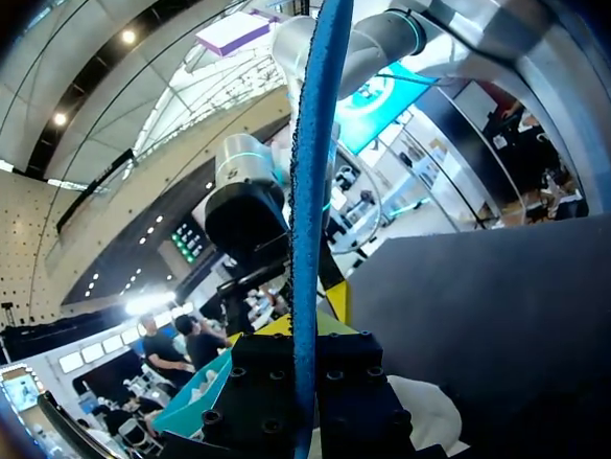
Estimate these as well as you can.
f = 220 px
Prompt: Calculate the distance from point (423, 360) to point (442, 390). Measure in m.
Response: 0.072

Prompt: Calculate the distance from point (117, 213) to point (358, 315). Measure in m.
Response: 7.082

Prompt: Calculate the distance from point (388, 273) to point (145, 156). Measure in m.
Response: 6.888

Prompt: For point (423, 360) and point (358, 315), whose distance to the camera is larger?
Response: point (358, 315)

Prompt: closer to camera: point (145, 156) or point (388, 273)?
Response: point (388, 273)

